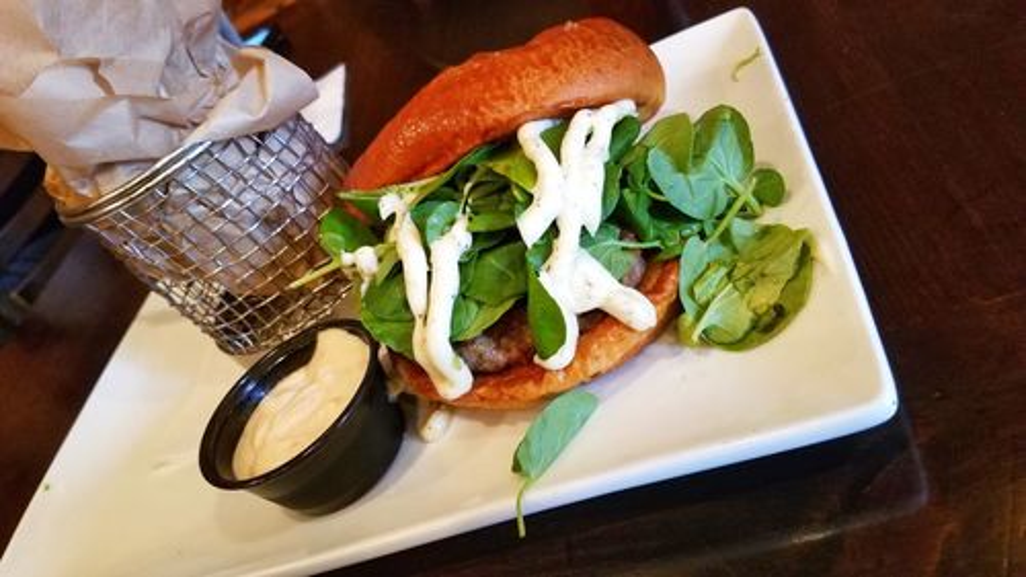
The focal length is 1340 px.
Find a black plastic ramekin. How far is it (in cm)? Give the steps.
Pixel: (323, 456)
Opposite edges: (200, 450), (401, 419)
Apparent size = √((401 - 200)² + (450 - 419)²) = 203 px
Physical size ≈ 6.9 cm
Distance = focal length × physical size / apparent size = 1340 × 6.9 / 203 = 45.5 cm
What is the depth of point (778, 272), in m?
0.437
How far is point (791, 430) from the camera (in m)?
0.395
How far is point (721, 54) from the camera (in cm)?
54.1
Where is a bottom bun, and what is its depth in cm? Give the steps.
Pixel: (579, 370)
Opposite edges: (419, 395), (678, 304)
Apparent size = √((678 - 419)² + (395 - 304)²) = 275 px
Physical size ≈ 8.9 cm
Distance = focal length × physical size / apparent size = 1340 × 8.9 / 275 = 43.4 cm
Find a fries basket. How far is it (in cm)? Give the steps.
Pixel: (230, 233)
Opposite edges: (60, 216), (317, 241)
Apparent size = √((317 - 60)² + (241 - 216)²) = 258 px
Physical size ≈ 9.6 cm
Distance = focal length × physical size / apparent size = 1340 × 9.6 / 258 = 49.9 cm
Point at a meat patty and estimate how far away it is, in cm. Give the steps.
Pixel: (520, 333)
Opposite edges: (466, 362), (643, 274)
Apparent size = √((643 - 466)² + (362 - 274)²) = 198 px
Physical size ≈ 6.6 cm
Distance = focal length × physical size / apparent size = 1340 × 6.6 / 198 = 44.7 cm
